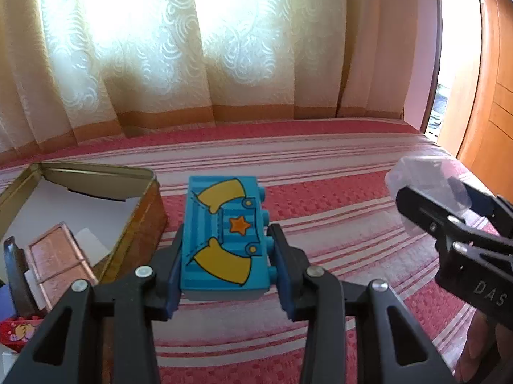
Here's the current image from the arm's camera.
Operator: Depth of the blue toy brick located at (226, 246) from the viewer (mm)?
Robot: Depth: 94 mm.
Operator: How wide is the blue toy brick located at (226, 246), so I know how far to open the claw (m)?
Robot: Just about 0.04 m.
